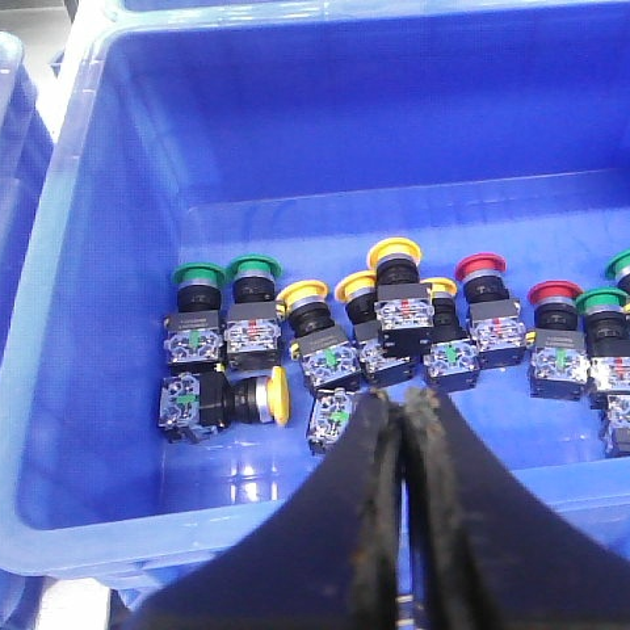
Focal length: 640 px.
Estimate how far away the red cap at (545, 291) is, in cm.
43.5
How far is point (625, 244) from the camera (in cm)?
50.7
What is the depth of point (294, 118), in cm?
46.2
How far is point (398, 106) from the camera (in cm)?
46.6
